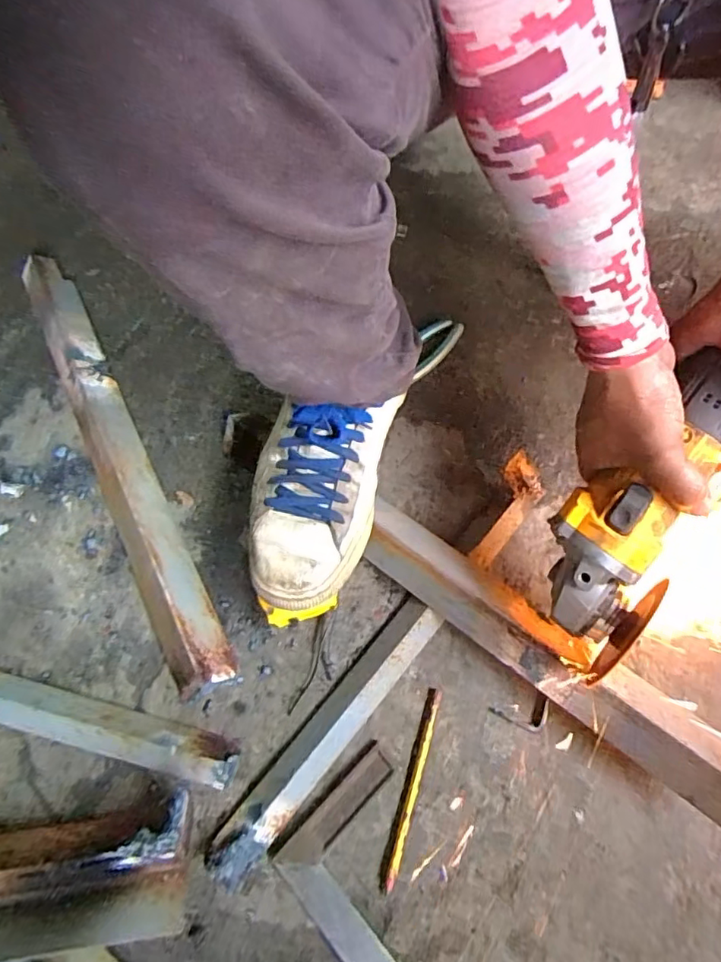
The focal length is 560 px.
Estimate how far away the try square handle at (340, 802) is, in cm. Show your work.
Edge pixels: (380, 745), (276, 865)
Physical size across the line of sight ≈ 12.2 cm
Apparent size = sqrt((380 - 276)^2 + (865 - 745)^2) = 159 px
Depth = focal length * physical size / apparent size = 560 * 12.2 / 159 = 43.0 cm
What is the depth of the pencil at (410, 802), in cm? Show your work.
Edge pixels: (435, 688), (383, 894)
Physical size across the line of sight ≈ 16.6 cm
Apparent size = sqrt((435 - 383)^2 + (894 - 688)^2) = 212 px
Depth = focal length * physical size / apparent size = 560 * 16.6 / 212 = 43.8 cm
